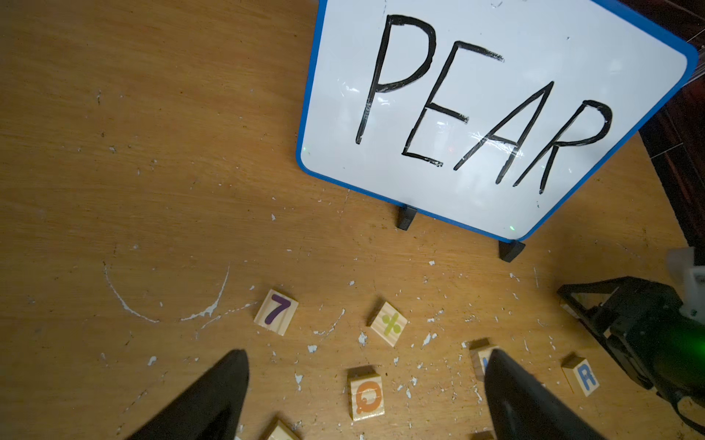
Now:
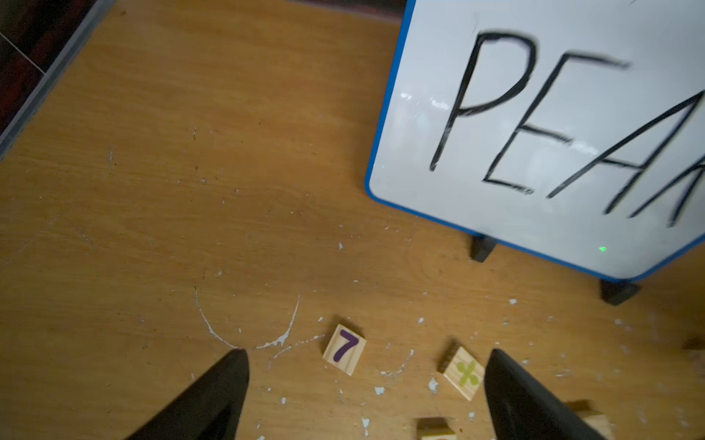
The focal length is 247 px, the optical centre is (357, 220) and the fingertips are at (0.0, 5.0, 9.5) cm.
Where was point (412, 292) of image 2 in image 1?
[344, 259]
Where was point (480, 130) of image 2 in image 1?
[395, 106]
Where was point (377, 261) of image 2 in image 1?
[310, 231]
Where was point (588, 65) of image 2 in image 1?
[473, 54]
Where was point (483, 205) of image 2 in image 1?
[403, 178]
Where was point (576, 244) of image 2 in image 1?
[478, 211]
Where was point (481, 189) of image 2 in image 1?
[401, 161]
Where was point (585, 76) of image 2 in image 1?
[473, 63]
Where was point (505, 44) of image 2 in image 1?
[410, 28]
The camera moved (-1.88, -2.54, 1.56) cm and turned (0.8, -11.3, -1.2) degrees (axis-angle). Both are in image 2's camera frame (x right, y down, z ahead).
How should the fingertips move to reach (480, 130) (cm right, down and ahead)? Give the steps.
Match in image 1: (395, 106)
Lens distortion: small
Without the rotation = (395, 106) rotated by (-0.8, 11.3, 1.2) degrees = (449, 106)
Shift in x = 449 − 480 = -31 px
Pixels from centre = 449 − 357 = 92 px
Depth = (focal length × move right − pixels from centre × move ahead) ÷ shift = (247 × (-1.88) − 92 × 1.56) ÷ (-31) = (-464.36 − 143.52) ÷ (-31) = -607.88 ÷ (-31) = 19.6 cm
Right of the camera ≈ 9.7 cm
Down from the camera ≈ -6.7 cm
Offset = (right, down, depth) − fingertips = (9.7, -6.7, 19.6) − (0.0, 5.0, 9.5) = (9.7, -11.7, 10.1) cm
If I closed now, would that point be between the fingertips? no
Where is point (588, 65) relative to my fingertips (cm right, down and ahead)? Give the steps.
Match in image 1: (473, 54)
Lens distortion: small
Without the rotation = (473, 54) rotated by (-0.8, 11.3, 1.2) degrees = (542, 42)
Shift in x = 542 − 588 = -46 px
Pixels from centre = 542 − 357 = 185 px
Depth = (focal length × move right − pixels from centre × move ahead) ÷ shift = (247 × (-1.88) − 185 × 1.56) ÷ (-46) = (-464.36 − 288.6) ÷ (-46) = -752.96 ÷ (-46) = 16.4 cm
Right of the camera ≈ 15.4 cm
Down from the camera ≈ -9.7 cm
Offset = (right, down, depth) − fingertips = (15.4, -9.7, 16.4) − (0.0, 5.0, 9.5) = (15.4, -14.7, 6.9) cm
If I closed now, would that point be between the fingertips? no
